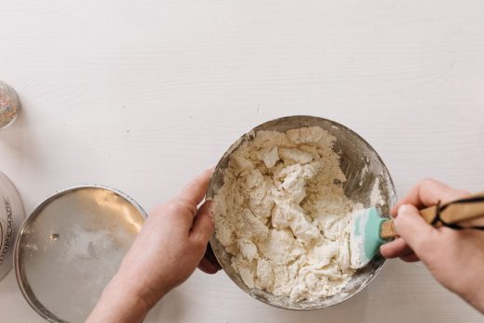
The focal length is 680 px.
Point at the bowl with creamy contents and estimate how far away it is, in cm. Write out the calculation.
Position in the image: (296, 211)
Edge pixels: (277, 305), (314, 118)
Size in the image = sqrt((314 - 277)^2 + (305 - 118)^2) = 191 px
Physical size: about 20.9 cm
Depth = focal length * physical size / size in the image = 680 * 20.9 / 191 = 74.4 cm
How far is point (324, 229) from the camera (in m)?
0.753
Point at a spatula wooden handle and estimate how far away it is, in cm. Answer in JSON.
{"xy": [467, 209], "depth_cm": 56.9}
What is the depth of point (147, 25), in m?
0.835
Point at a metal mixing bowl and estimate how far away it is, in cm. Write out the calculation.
Position in the image: (354, 188)
Edge pixels: (273, 305), (350, 131)
Size in the image = sqrt((350 - 273)^2 + (305 - 131)^2) = 190 px
Physical size: about 20.7 cm
Depth = focal length * physical size / size in the image = 680 * 20.7 / 190 = 74.1 cm
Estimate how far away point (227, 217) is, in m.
0.733
